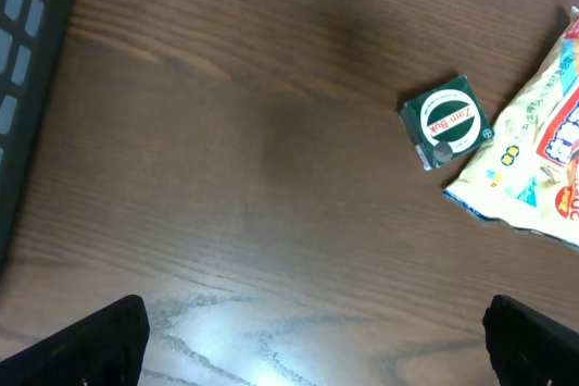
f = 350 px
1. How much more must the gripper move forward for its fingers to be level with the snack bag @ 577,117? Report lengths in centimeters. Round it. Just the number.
22
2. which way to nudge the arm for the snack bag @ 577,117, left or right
right
